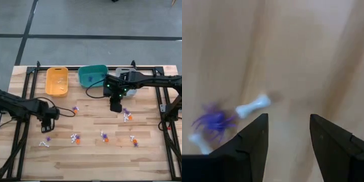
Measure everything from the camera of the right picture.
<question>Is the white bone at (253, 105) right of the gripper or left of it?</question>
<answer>left</answer>
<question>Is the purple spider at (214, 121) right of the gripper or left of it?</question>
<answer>left</answer>
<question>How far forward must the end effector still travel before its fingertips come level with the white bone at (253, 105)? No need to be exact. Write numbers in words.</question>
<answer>one centimetre</answer>
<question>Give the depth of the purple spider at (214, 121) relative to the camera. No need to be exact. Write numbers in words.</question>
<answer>twelve centimetres</answer>
